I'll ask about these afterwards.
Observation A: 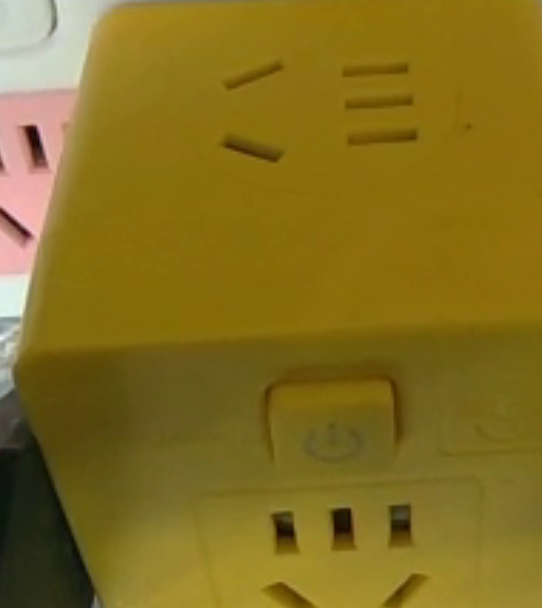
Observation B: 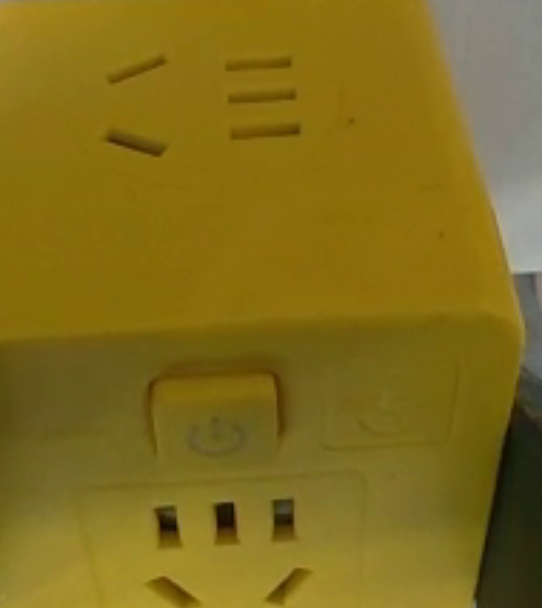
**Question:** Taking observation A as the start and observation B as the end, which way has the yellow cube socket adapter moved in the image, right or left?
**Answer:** Left

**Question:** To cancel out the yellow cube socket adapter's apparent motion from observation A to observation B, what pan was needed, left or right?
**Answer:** Left

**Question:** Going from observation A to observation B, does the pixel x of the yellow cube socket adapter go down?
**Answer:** Yes

